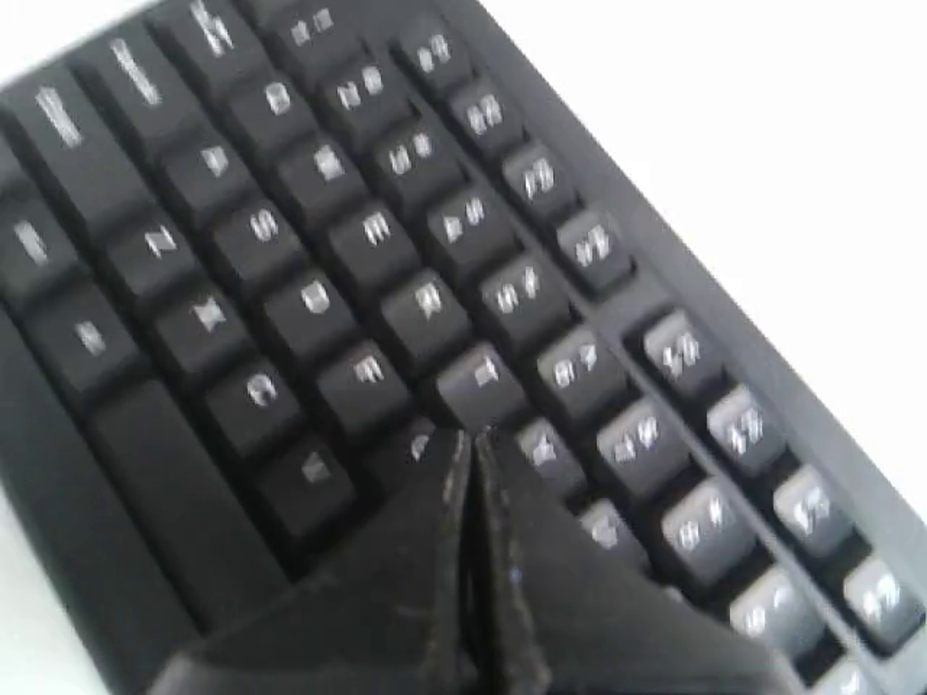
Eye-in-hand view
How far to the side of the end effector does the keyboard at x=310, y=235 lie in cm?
left by 3.4
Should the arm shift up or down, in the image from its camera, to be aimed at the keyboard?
up
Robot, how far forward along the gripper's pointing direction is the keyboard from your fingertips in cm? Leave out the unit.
5.0
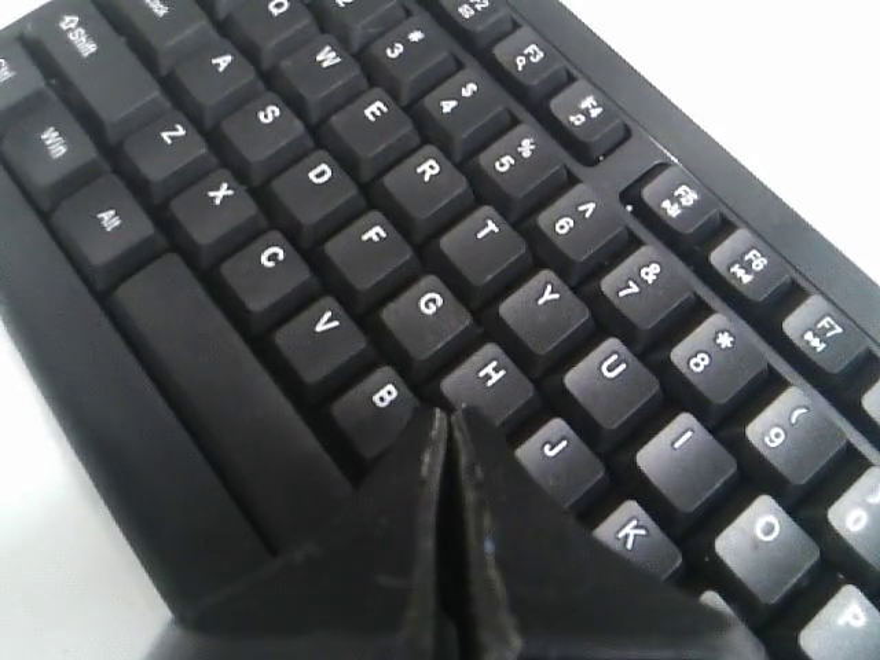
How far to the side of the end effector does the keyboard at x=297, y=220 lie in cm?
left by 3.1
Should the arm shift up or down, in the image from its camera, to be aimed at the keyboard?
up
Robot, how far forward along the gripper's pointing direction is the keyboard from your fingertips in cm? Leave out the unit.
3.9
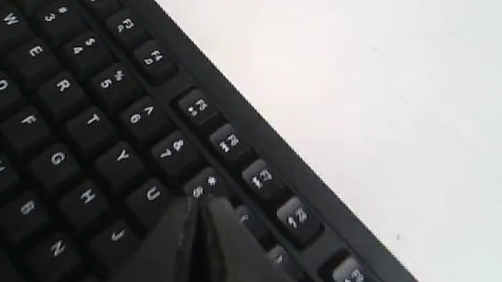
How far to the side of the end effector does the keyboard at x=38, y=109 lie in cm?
left by 5.9
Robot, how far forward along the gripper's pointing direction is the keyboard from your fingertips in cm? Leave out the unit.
8.9
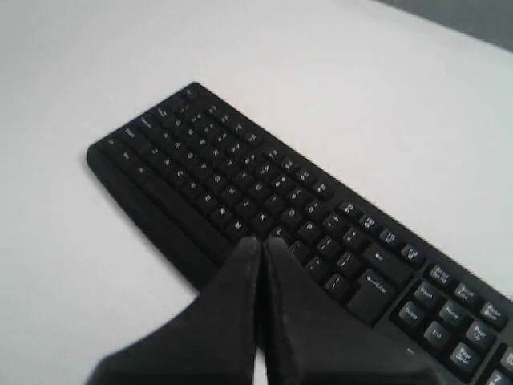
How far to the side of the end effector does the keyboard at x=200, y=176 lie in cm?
left by 4.7
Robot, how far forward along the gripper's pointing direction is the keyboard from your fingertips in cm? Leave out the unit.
22.4
